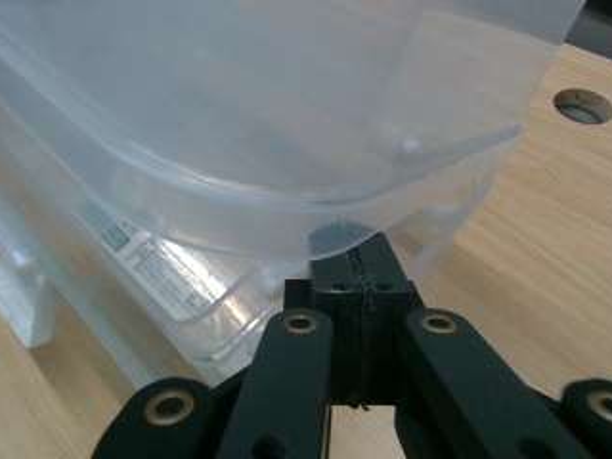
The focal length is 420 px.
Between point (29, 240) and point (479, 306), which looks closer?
point (29, 240)

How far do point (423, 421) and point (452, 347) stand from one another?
1.4cm

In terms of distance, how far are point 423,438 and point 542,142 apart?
0.35 m

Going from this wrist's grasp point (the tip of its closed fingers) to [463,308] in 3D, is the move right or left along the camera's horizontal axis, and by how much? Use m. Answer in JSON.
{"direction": "right", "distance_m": 0.092}

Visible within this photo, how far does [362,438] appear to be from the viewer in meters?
0.22

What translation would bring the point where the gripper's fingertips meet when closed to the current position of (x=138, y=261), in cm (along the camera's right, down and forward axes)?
(-8.3, 0.7, 7.0)

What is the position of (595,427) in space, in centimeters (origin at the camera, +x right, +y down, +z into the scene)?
(3.7, 2.6, 5.3)

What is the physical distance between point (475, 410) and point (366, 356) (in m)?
0.03

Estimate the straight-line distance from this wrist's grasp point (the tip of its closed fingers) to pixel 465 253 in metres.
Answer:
0.20

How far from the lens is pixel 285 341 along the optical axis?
0.228 feet

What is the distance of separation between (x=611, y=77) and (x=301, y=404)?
47.8cm

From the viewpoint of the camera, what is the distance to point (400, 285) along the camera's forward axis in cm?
8.5

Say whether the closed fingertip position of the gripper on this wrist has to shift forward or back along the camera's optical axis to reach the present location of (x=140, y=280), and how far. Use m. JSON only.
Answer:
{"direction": "forward", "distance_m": 0.065}

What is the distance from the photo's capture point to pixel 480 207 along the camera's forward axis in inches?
12.19

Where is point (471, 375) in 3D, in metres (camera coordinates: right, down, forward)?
(0.024, 0.021, 0.060)

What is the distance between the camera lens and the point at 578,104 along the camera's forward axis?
0.37m

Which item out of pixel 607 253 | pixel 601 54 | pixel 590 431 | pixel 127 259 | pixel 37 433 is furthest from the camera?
pixel 601 54

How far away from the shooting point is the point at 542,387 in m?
0.23

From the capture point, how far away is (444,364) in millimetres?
62

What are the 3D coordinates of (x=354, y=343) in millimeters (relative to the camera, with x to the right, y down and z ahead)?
(10, 23, 83)

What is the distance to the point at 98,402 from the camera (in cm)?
24.0

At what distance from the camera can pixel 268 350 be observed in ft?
0.22

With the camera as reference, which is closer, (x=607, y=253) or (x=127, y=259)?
(x=127, y=259)

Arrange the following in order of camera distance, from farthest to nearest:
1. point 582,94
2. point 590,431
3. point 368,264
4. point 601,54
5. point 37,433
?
point 601,54 → point 582,94 → point 37,433 → point 368,264 → point 590,431

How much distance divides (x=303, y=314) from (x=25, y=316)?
19.1 centimetres

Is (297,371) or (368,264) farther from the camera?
(368,264)

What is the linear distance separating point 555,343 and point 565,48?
1.081 ft
